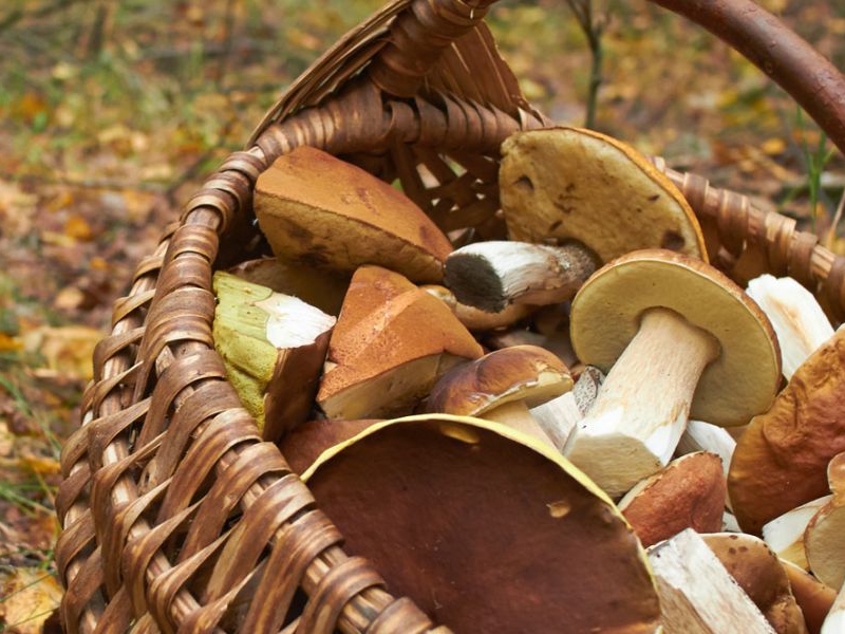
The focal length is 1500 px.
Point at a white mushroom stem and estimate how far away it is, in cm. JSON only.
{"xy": [642, 403], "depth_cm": 56.4}
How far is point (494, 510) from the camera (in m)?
0.455
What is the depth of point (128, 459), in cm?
48.7
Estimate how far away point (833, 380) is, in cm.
56.4
